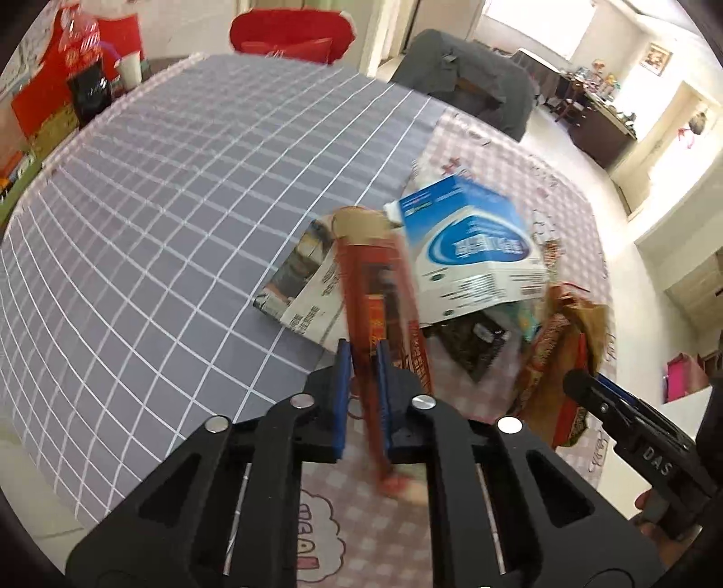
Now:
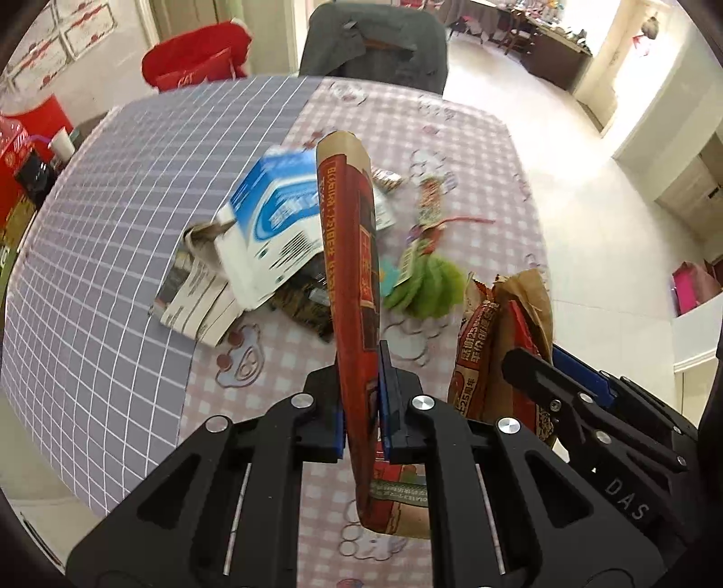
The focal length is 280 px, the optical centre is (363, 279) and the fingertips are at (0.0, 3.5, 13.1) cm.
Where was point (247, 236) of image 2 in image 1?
[417, 250]
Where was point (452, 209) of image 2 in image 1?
[563, 273]
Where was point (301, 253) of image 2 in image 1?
[484, 296]
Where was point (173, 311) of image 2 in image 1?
[303, 311]
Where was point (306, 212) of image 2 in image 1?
[499, 256]
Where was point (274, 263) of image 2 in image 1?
[448, 293]
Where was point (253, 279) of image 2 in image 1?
[417, 300]
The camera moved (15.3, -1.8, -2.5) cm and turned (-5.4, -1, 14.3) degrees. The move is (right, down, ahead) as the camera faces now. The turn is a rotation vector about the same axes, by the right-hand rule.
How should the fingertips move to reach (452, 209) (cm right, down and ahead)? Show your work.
In image 1: (563, 273)
Lens distortion: too large to triangulate
Estimated depth ≈ 32.4 cm
Right of the camera ≈ 10.9 cm
Down from the camera ≈ -8.5 cm
Offset = (right, down, depth) − fingertips = (10.9, -8.5, 32.4) − (0.0, 3.5, 13.1) = (10.9, -12.0, 19.3) cm
Would closing now pinch that exact spot? no
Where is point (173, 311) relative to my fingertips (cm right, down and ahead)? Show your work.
In image 1: (303, 311)
Lens distortion: too large to triangulate
Estimated depth ≈ 23.1 cm
Right of the camera ≈ -18.9 cm
Down from the camera ≈ 3.3 cm
Offset = (right, down, depth) − fingertips = (-18.9, 3.3, 23.1) − (0.0, 3.5, 13.1) = (-18.9, -0.2, 10.0) cm
Would closing now pinch that exact spot? no
